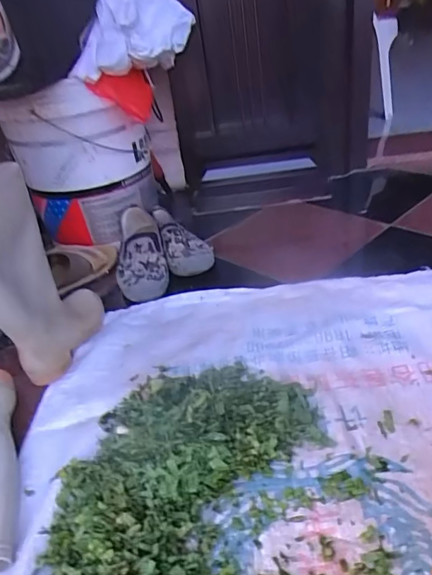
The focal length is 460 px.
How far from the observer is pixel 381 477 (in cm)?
49.5

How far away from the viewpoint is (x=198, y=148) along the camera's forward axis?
116.3 cm

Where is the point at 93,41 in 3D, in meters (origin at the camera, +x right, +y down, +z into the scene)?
(-0.217, -0.438, 0.899)

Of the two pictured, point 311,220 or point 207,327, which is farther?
point 311,220

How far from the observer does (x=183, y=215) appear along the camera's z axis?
4.133 feet

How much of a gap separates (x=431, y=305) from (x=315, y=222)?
0.499 meters

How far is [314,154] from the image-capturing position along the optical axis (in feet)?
4.159

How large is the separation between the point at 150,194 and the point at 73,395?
595 mm

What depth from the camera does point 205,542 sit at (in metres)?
0.464

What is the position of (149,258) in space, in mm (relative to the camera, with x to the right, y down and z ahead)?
(-130, -55, 939)

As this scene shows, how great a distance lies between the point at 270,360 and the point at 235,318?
0.142m

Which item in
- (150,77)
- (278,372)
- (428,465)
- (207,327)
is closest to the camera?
(428,465)

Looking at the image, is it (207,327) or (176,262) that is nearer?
(207,327)

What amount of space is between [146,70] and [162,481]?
0.811 meters

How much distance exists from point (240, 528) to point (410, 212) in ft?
2.657

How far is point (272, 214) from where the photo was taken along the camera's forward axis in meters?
1.223

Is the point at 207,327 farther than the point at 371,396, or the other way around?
the point at 207,327

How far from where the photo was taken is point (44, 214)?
1069 millimetres

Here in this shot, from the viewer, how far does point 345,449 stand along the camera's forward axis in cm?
53.8

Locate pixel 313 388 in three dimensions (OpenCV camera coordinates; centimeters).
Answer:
(13.5, 14.1, 63.0)

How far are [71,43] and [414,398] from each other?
84.2 cm

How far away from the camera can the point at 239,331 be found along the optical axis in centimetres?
77.7

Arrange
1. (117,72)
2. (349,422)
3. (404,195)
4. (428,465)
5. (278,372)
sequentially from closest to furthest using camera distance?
(428,465), (349,422), (278,372), (117,72), (404,195)
